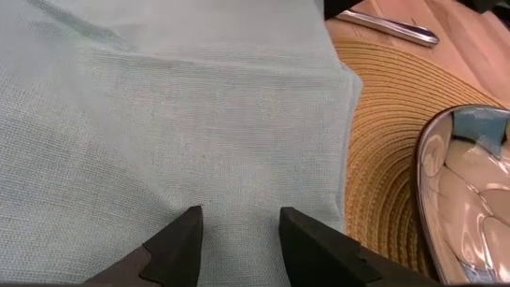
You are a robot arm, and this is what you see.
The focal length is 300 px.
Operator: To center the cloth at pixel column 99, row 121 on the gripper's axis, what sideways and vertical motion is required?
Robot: left: 0.055 meters, then up: 0.033 meters
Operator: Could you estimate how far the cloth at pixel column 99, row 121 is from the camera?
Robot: 0.120 meters
